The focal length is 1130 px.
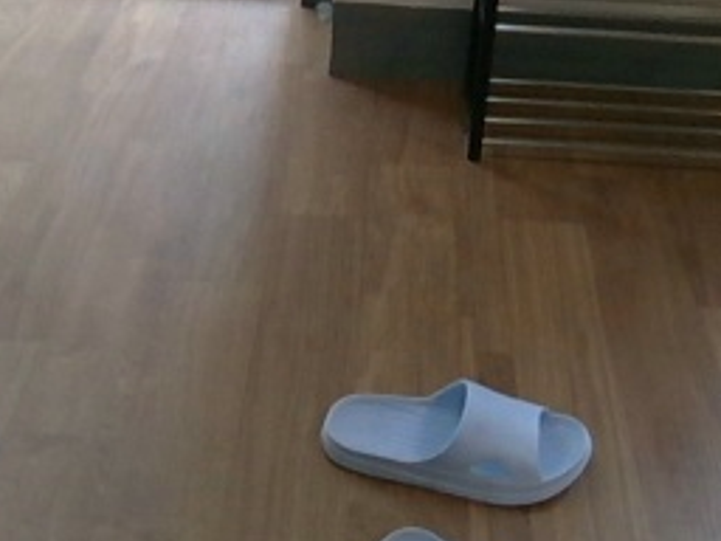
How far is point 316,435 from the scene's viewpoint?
2.876 feet

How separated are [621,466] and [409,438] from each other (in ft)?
0.530

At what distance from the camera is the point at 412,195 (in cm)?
117.0

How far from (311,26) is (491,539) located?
0.900m

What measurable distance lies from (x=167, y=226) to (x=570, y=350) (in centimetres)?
41.3

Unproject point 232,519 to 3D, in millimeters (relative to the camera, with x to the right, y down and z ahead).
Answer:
(-91, 174, 804)

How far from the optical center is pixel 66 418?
2.906 feet

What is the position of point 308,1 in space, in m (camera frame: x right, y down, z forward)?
(-0.075, -0.385, 1.584)

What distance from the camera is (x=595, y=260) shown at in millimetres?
1082

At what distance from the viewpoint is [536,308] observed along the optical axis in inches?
40.04

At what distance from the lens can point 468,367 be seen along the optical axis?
94.7cm

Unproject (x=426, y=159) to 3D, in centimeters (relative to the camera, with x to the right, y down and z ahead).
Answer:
(7.2, -12.3, 123.2)

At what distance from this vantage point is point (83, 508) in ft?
2.657

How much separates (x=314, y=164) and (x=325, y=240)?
151 mm

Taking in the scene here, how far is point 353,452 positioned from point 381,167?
450 millimetres

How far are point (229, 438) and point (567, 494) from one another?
0.839 ft

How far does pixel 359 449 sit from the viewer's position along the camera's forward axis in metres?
0.843

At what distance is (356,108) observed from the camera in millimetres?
1327
